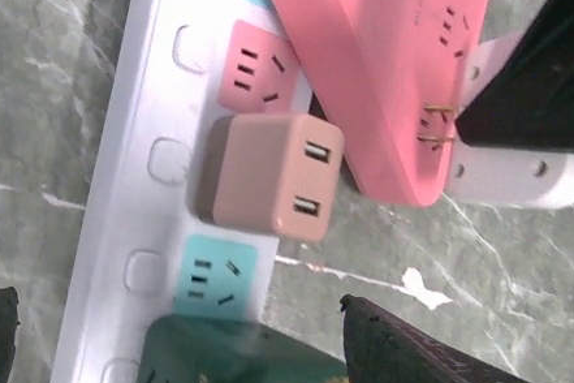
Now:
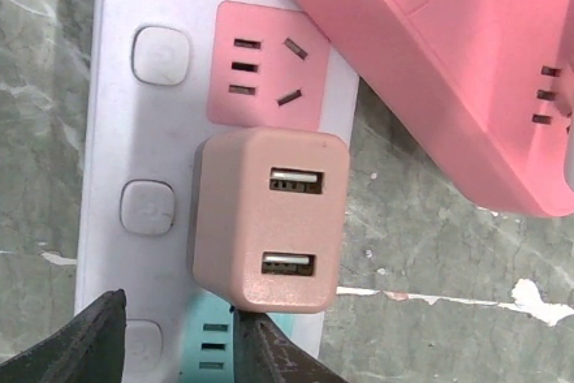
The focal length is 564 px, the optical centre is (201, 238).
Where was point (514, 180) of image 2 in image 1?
[397, 165]
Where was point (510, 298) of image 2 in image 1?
[401, 282]
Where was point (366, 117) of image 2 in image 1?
hidden
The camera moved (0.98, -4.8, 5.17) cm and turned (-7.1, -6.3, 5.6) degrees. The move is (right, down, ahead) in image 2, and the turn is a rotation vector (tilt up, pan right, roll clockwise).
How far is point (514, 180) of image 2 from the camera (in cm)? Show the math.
Match in image 1: (397, 165)
Lens distortion: small
Corrected for the turn = (397, 165) rotated by (7.1, 6.3, -5.6) degrees = (464, 64)
Parallax in y = 64 − 180 = -116 px
Pixels from centre = 64 − 238 = -174 px
Depth = (focal length × move down − pixels from centre × move ahead) ÷ parallax = (564 × (-4.8) − (-174) × 5.17) ÷ (-116) = (-2707.2 − (-899.58)) ÷ (-116) = -1807.62 ÷ (-116) = 15.6 cm
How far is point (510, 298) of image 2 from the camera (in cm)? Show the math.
Match in image 1: (401, 282)
Lens distortion: small
Corrected for the turn = (401, 282) rotated by (7.1, 6.3, -5.6) degrees = (474, 189)
Parallax in y = 189 − 298 = -109 px
Pixels from centre = 189 − 238 = -49 px
Depth = (focal length × move down − pixels from centre × move ahead) ÷ parallax = (564 × (-4.8) − (-49) × 5.17) ÷ (-109) = (-2707.2 − (-253.33)) ÷ (-109) = -2453.87 ÷ (-109) = 22.5 cm
